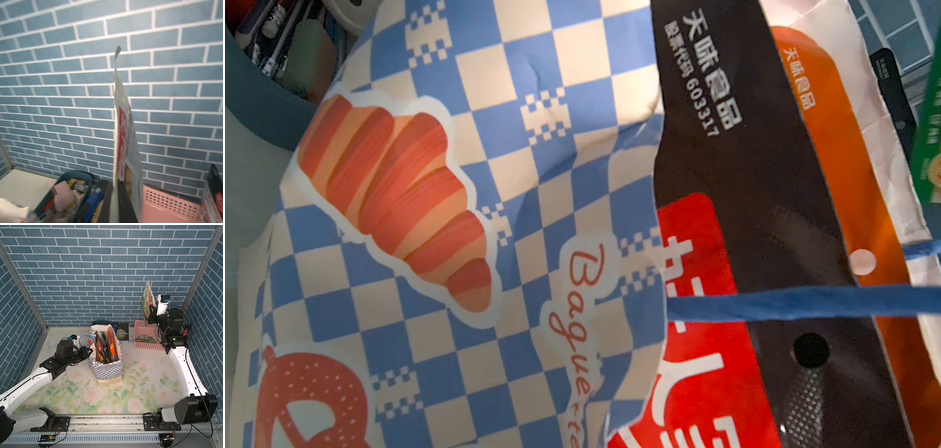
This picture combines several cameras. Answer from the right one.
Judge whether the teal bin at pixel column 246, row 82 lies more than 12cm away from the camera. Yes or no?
Yes.
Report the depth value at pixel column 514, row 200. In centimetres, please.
It's about 13.5cm away.
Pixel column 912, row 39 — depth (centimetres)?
Somewhere near 63.1cm.
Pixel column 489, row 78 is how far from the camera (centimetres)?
Somewhere near 12.9cm.
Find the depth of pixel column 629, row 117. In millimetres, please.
Roughly 123mm from the viewpoint.
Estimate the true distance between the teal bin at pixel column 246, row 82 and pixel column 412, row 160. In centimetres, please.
About 16.7cm, straight-line.
